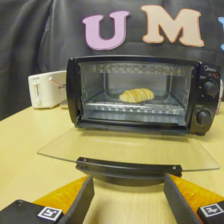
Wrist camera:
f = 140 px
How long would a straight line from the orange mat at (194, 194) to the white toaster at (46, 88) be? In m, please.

The distance is about 0.580 meters.

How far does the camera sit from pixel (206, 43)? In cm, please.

58.3 centimeters from the camera.

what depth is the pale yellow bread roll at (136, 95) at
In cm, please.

Approximately 36.2 centimeters.

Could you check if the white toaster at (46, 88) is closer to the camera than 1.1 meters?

Yes

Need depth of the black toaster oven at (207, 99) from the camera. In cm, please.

Close to 25.6 centimeters.

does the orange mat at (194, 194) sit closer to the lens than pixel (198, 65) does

Yes

